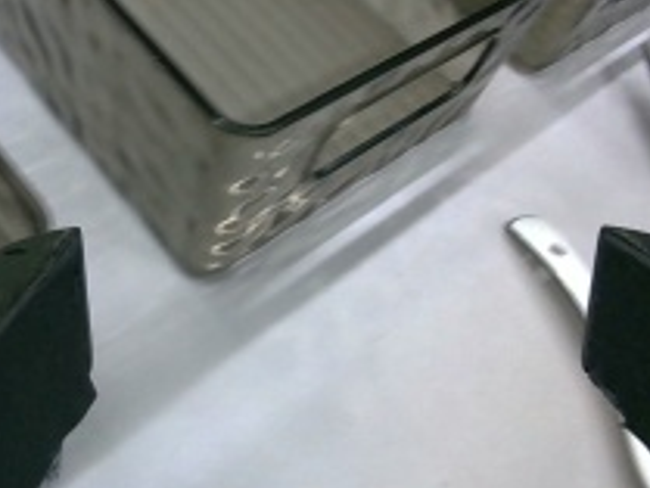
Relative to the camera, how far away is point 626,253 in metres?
0.090

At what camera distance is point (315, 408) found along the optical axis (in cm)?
20.4

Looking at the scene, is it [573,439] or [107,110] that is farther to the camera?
[573,439]

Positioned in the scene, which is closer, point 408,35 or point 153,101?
point 153,101

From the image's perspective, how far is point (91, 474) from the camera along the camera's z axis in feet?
0.582

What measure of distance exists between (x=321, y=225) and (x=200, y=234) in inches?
2.30

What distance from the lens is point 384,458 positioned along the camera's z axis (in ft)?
0.666

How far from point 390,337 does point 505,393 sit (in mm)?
42

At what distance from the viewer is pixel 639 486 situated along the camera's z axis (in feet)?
0.729

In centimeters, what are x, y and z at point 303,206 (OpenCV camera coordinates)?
(-0.7, -1.2, 22.2)

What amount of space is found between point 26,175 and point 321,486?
0.441 ft

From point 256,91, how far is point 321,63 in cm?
3.4

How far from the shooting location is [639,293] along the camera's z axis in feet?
0.292

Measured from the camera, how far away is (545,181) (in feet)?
0.919

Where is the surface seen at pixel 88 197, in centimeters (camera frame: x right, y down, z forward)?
(-7.8, -1.5, 21.8)

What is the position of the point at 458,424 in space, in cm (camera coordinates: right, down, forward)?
(4.1, 5.6, 21.5)

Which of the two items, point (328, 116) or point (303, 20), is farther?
point (303, 20)

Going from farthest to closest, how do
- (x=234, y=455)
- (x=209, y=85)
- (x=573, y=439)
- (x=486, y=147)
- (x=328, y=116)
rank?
(x=486, y=147) → (x=209, y=85) → (x=573, y=439) → (x=234, y=455) → (x=328, y=116)

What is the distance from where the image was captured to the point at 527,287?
250mm

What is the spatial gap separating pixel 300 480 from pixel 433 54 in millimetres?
126

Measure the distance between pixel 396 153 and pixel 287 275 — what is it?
0.214 ft

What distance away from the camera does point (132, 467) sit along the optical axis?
181mm

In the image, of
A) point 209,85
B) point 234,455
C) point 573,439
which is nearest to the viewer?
point 234,455
